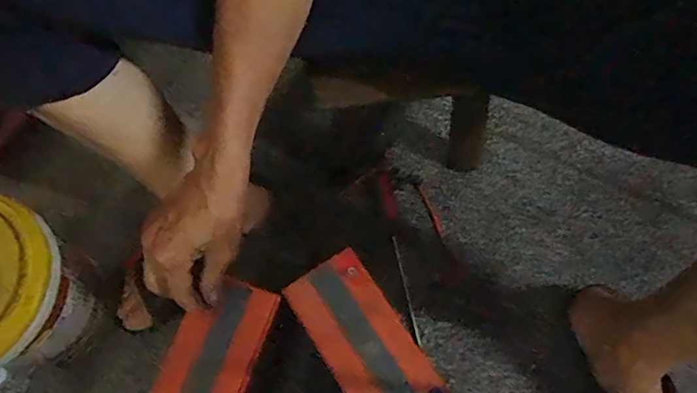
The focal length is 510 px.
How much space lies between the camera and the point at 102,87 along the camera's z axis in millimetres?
415

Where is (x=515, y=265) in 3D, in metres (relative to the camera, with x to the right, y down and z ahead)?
(0.215, 0.089, 0.656)

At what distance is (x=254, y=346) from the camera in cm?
45.2

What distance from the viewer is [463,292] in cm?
65.5

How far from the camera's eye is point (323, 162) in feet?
2.13

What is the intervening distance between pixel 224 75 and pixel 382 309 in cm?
24.3

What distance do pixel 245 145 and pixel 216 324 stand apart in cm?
16.8

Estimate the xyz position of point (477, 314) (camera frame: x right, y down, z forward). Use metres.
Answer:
(0.163, 0.149, 0.642)

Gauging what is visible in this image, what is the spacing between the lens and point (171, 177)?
49.5cm

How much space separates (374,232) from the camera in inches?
25.85

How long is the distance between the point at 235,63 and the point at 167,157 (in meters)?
0.14

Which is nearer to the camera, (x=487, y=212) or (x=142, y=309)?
(x=142, y=309)

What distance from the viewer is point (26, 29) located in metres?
0.66

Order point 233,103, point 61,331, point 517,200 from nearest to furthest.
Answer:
point 233,103 < point 61,331 < point 517,200

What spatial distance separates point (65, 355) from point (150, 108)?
0.32 metres

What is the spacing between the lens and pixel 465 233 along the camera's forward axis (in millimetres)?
678

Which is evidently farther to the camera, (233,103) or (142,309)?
(142,309)

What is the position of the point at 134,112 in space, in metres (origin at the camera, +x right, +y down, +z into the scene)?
(-0.187, -0.073, 0.444)

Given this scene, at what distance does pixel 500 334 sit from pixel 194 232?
412 mm

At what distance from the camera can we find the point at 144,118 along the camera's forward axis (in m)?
0.45

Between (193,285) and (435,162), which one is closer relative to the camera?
(193,285)

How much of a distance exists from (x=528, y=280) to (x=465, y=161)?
0.17 m

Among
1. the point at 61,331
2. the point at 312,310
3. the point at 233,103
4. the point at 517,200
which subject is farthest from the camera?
the point at 517,200
